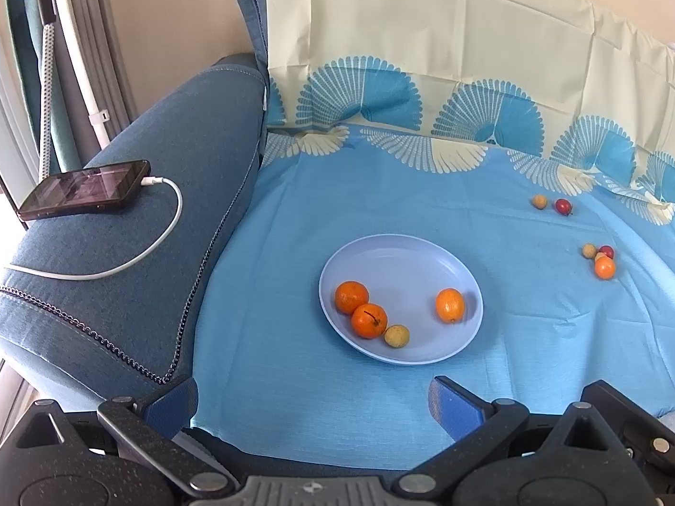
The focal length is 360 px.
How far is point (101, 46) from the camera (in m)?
0.64
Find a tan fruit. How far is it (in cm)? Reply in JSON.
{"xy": [538, 202], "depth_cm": 53.9}
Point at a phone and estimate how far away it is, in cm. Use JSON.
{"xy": [86, 189], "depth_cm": 30.2}
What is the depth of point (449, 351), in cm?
35.9
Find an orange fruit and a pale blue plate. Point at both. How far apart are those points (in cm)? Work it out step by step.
Orange fruit: pixel (605, 268), depth: about 42.7 cm
Pale blue plate: pixel (402, 250), depth: about 46.2 cm
Offset across the image: about 34.9 cm
Depth offset = 46.2 - 42.7 = 3.5 cm
Distance = sqrt(offset across the image^2 + depth offset^2) = sqrt(34.9^2 + 3.5^2) = 35.1 cm
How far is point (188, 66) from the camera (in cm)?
79.0
